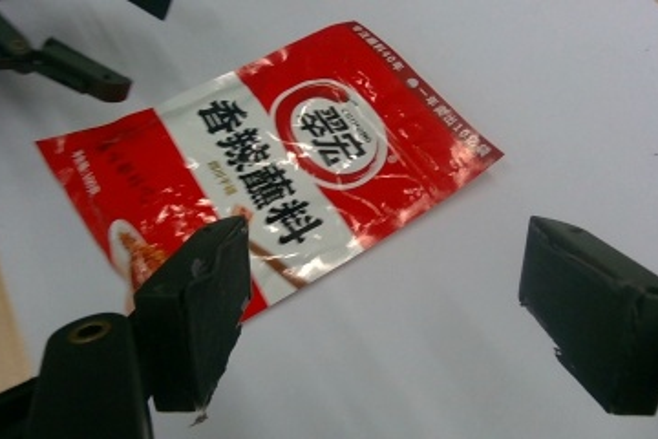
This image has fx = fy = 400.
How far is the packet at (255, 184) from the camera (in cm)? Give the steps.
Actual span ≈ 21.9 cm
Endpoints: (100, 246), (450, 108)
Span in the image = √((450 − 100)² + (246 − 108)²) = 376 px
Depth = focal length × actual span ÷ span in the image = 400 × 21.9 ÷ 376 = 23.3 cm
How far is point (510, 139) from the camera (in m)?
0.262
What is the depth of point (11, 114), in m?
0.249
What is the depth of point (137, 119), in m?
0.244
